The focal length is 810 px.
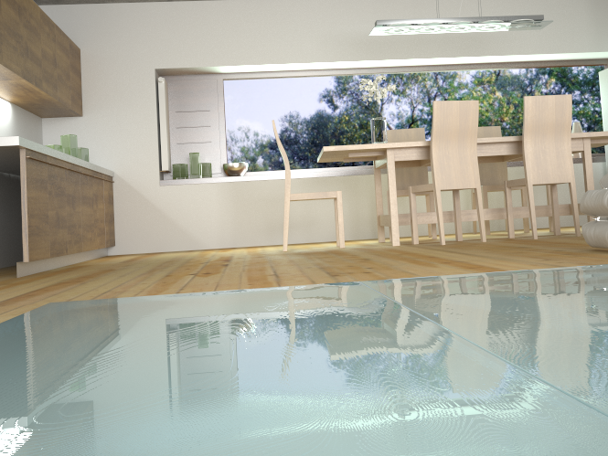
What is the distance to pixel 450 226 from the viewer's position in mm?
8095

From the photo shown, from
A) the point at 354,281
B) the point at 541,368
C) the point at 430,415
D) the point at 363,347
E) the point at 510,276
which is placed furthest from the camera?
the point at 354,281

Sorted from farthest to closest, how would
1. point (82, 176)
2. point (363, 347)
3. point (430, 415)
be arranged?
1. point (82, 176)
2. point (363, 347)
3. point (430, 415)

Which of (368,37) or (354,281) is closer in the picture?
(354,281)

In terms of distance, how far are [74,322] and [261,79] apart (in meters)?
6.37

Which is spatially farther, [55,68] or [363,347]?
[55,68]

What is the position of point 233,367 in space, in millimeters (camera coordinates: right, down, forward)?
(-119, 235, 1407)

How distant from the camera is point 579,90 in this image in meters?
8.61

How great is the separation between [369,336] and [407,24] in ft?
16.9

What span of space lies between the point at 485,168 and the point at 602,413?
6.78 metres

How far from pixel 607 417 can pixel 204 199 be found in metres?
7.13

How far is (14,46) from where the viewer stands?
553 cm

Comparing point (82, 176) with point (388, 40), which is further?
point (388, 40)

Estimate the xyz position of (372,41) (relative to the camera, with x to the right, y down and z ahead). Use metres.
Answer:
(0.69, -1.88, 8.02)

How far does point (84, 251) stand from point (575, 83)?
17.7 ft

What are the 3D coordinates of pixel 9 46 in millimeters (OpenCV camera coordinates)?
(-1971, -1219, 5424)

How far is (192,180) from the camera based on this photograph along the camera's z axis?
7909mm

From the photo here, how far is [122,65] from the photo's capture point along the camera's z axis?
7852mm

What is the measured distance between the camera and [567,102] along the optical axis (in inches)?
223

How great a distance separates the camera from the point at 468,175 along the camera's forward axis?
5.77 metres

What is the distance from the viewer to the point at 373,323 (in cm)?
184

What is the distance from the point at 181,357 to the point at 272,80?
7.06m

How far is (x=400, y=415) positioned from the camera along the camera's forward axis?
101 cm
